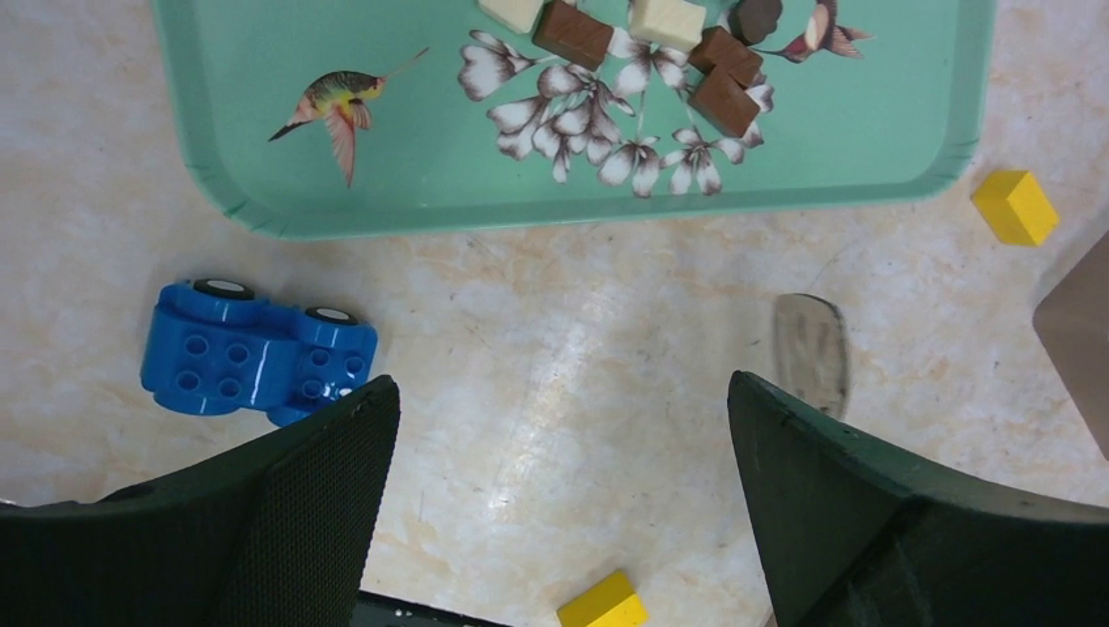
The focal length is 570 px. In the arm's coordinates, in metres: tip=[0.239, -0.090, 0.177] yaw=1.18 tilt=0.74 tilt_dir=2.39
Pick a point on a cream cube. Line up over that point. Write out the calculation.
Cream cube: pixel (671, 25)
Where the gripper would land: (471, 294)
Offset right in the image ≈ 0.101 m
Offset up in the image ≈ 0.137 m
Image right, in the arm's axes = (cos(yaw), sin(yaw)) = (cos(1.18), sin(1.18)) = (0.381, 0.925)
Image up, in the arm's axes = (-sin(yaw), cos(yaw)) = (-0.925, 0.381)
Move = offset right × image right + offset up × image up = 0.101 × (0.381, 0.925) + 0.137 × (-0.925, 0.381) = (-0.088, 0.146) m
New position = tip + move = (0.239, -0.090) + (-0.088, 0.146) = (0.151, 0.056) m
Length of the move = √((-0.088)² + 0.146²) = 0.170 m
Lined up before moving (within 0.02 m)? 0.170 ≥ 0.02, so no
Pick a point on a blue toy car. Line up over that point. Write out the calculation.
Blue toy car: pixel (251, 353)
Where the gripper would land: (471, 294)
Offset right in the image ≈ -0.102 m
Offset up in the image ≈ -0.016 m
Image right, in the arm's axes = (cos(yaw), sin(yaw)) = (cos(1.18), sin(1.18)) = (0.381, 0.925)
Image up, in the arm's axes = (-sin(yaw), cos(yaw)) = (-0.925, 0.381)
Move = offset right × image right + offset up × image up = -0.102 × (0.381, 0.925) + (-0.016) × (-0.925, 0.381) = (-0.024, -0.100) m
New position = tip + move = (0.239, -0.090) + (-0.024, -0.100) = (0.215, -0.190) m
Length of the move = √((-0.024)² + (-0.100)²) = 0.103 m
Lined up before moving (within 0.02 m)? 0.103 ≥ 0.02, so no
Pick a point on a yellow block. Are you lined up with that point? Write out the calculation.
Yellow block: pixel (1010, 201)
Where the gripper would land: (471, 294)
Offset right in the image ≈ 0.349 m
Offset up in the image ≈ 0.050 m
Image right, in the arm's axes = (cos(yaw), sin(yaw)) = (cos(1.18), sin(1.18)) = (0.381, 0.925)
Image up, in the arm's axes = (-sin(yaw), cos(yaw)) = (-0.925, 0.381)
Move = offset right × image right + offset up × image up = 0.349 × (0.381, 0.925) + 0.050 × (-0.925, 0.381) = (0.087, 0.342) m
New position = tip + move = (0.239, -0.090) + (0.087, 0.342) = (0.326, 0.252) m
Length of the move = √(0.087² + 0.342²) = 0.353 m
Lined up (within 0.02 m)? 0.353 ≥ 0.02, so no
